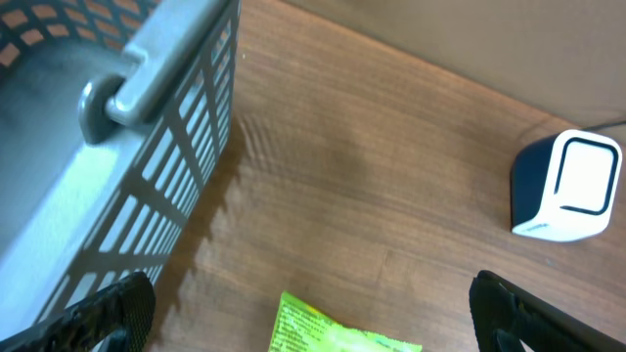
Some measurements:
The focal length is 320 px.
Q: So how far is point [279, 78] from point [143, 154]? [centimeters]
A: About 31.9 centimeters, straight-line.
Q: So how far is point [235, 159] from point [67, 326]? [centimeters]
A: About 32.5 centimeters, straight-line.
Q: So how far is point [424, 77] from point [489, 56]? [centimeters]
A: About 8.8 centimeters, straight-line.
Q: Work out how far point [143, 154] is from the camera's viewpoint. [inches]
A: It's roughly 5.1 inches from the lens.
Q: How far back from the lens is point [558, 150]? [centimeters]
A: Roughly 35.8 centimeters from the viewpoint.
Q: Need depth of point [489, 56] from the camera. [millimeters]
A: It's roughly 429 millimeters from the lens.
